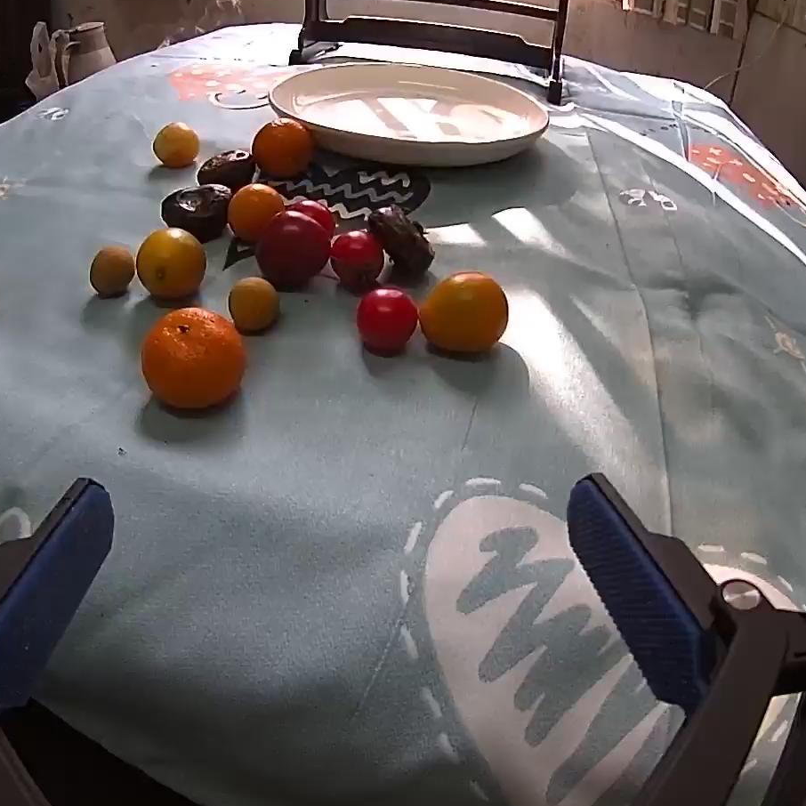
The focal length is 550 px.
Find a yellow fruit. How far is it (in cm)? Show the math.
Position in the image: (169, 256)
Edges: (168, 298), (173, 228)
Size in the image = sqrt((173 - 168)**2 + (298 - 228)**2) = 70 px
True size ~ 3.7 cm
Depth = focal length * true size / size in the image = 550 * 3.7 / 70 = 29.1 cm
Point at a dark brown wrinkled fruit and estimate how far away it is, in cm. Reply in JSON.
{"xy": [198, 208], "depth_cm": 32.9}
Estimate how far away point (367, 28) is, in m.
0.693
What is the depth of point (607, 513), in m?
0.092
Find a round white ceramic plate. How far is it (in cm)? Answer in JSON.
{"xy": [376, 112], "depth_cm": 51.3}
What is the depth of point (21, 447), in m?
0.188
